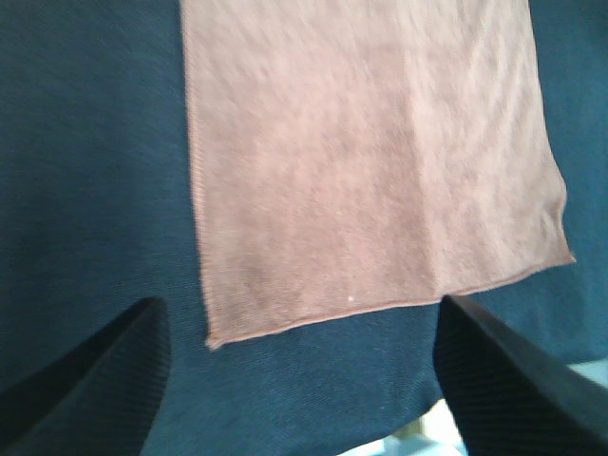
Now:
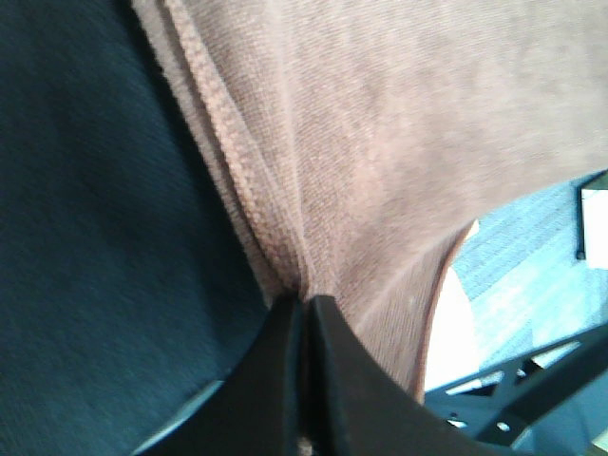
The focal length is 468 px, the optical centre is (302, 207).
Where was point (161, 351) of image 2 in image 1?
out of view
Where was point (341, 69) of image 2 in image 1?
[358, 297]
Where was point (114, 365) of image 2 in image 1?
out of view
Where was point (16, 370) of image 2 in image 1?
out of view
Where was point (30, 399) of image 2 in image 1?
out of view
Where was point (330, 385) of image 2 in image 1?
on the gripper
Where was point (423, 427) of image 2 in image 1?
on the gripper
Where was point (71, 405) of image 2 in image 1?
out of view
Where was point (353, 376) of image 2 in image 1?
on the gripper
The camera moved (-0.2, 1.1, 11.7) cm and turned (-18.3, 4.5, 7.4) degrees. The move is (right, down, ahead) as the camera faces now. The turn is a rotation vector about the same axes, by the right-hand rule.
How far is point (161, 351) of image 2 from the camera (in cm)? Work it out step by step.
In image 1: out of view, so can't triangulate
Depth by eye ≈ 14.9 cm
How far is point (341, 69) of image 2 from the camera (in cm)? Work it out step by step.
In image 1: (358, 297)
Lens distortion: small
With the camera's turn undone = (358, 297) rotated by (18.3, -4.5, -7.4) degrees = (322, 141)
Shift in y = 141 - 69 = 72 px
Pixels from centre = 141 - 207 = -66 px
Depth = (focal length * move down - pixels from centre * move ahead) / shift = (468 * 1.1 - (-66) * 11.7) / 72 = (514.8 - (-772.2)) / 72 = 1287 / 72 = 17.9 cm
